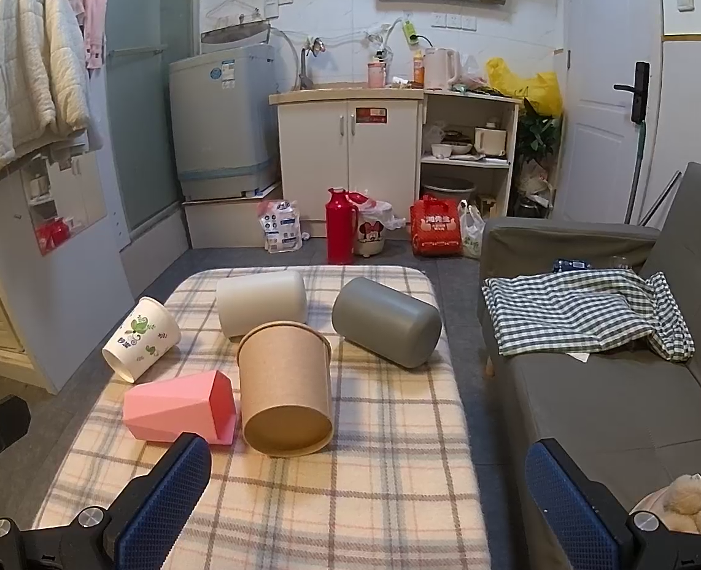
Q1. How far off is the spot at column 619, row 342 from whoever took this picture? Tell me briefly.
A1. Maybe 0.67 m.

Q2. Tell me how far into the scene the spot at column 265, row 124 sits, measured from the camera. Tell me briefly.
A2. 1.88 m or so.

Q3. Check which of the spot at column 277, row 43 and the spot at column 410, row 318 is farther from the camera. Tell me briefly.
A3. The spot at column 277, row 43 is further.

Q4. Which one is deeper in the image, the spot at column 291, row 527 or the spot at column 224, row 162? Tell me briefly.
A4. I think the spot at column 224, row 162.

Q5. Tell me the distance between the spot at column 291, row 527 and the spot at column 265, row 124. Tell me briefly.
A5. Somewhere around 1.99 m.

